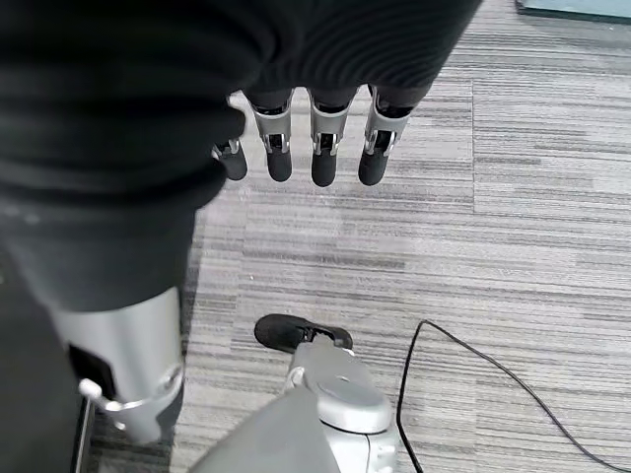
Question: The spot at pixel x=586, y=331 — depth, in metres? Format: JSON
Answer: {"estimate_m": 0.562}

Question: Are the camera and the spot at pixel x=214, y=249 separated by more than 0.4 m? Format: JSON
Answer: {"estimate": true}

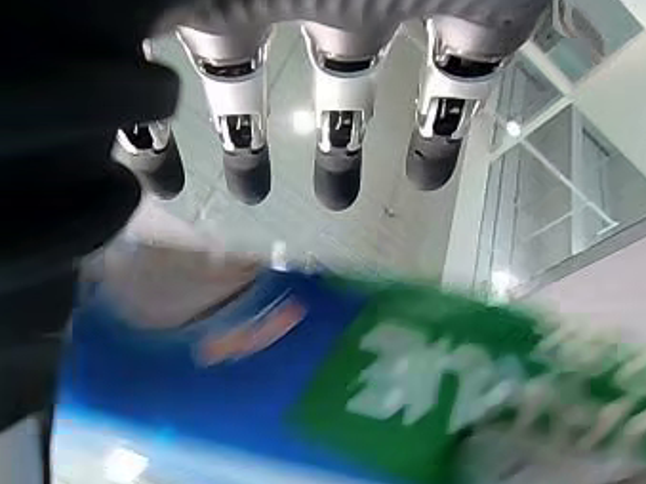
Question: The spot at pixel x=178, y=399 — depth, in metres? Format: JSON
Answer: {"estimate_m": 0.130}

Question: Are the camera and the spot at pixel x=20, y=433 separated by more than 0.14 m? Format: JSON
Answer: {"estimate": false}

